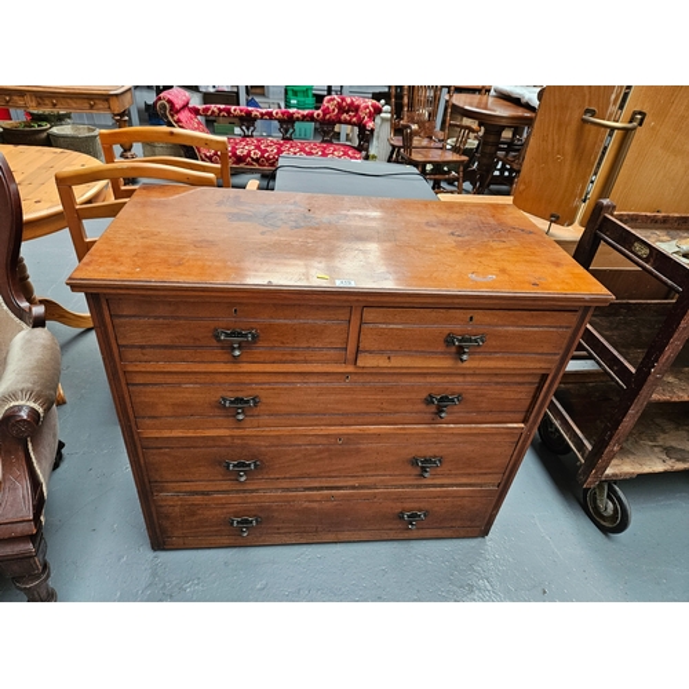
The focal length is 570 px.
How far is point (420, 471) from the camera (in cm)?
159.2
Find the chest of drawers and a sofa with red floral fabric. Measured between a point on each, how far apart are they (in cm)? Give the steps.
Chest of drawers: pixel (325, 360), depth ≈ 132.4 cm
Sofa with red floral fabric: pixel (284, 117), depth ≈ 403.7 cm
Offset in the image plane ≈ 169.2 cm
Depth offset = 403.7 - 132.4 = 271.3 cm
Distance = √(offset in the image plane² + depth offset²) = √(169.2² + 271.3²) = 319.7 cm
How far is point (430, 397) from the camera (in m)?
1.428
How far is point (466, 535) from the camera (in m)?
1.795
